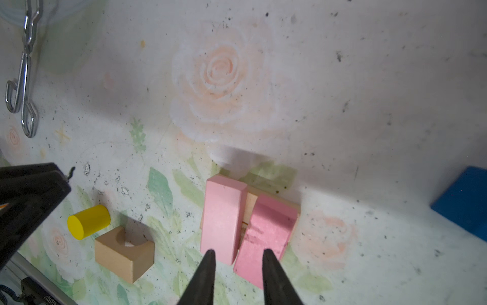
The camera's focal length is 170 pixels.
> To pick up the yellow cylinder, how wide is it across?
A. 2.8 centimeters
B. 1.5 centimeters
A
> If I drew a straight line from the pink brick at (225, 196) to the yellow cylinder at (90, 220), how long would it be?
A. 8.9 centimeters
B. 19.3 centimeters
B
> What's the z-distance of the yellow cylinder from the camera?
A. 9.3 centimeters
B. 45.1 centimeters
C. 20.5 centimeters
C
